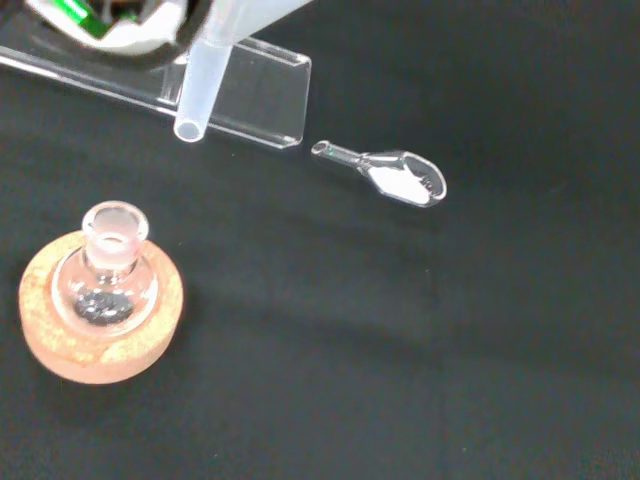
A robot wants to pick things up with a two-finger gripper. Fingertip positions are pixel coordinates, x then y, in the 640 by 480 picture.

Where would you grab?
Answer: [[379, 196], [387, 149]]

